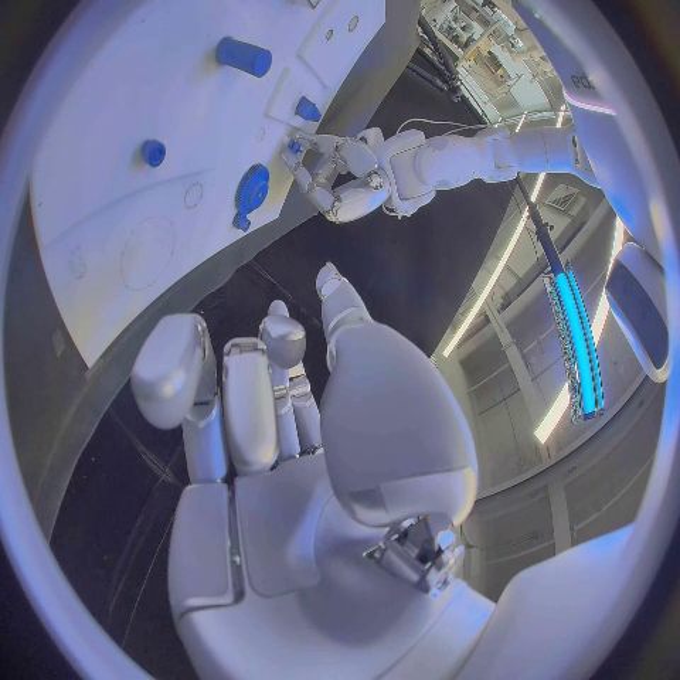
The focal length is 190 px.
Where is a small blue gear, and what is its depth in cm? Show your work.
Location: (251, 191)
Edges: (234, 226), (263, 166)
Apparent span = sqrt((263 - 234)^2 + (226 - 166)^2) = 67 px
Physical span: about 7.9 cm
Distance = focal length * physical span / apparent span = 190 * 7.9 / 67 = 22.4 cm
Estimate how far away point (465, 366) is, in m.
2.604
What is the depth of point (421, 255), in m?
1.003
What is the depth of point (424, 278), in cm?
106.0
